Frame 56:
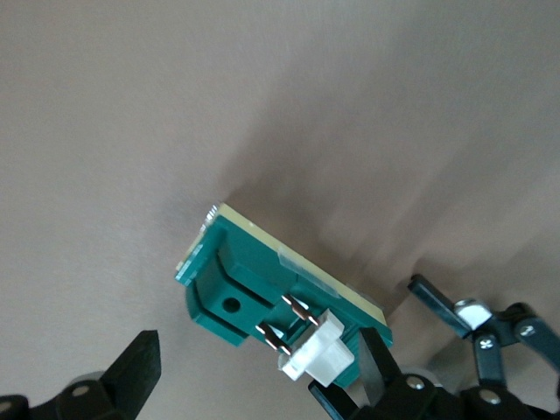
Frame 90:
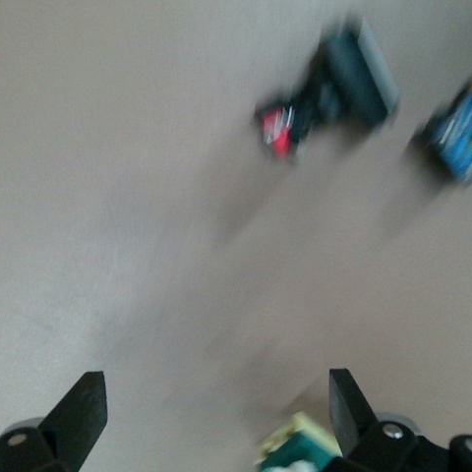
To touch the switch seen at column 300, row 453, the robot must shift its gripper 1.9 inches right, 3.5 inches down and 2.7 inches forward.
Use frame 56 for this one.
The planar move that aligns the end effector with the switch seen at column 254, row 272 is 0.0 inches left and 1.4 inches up.
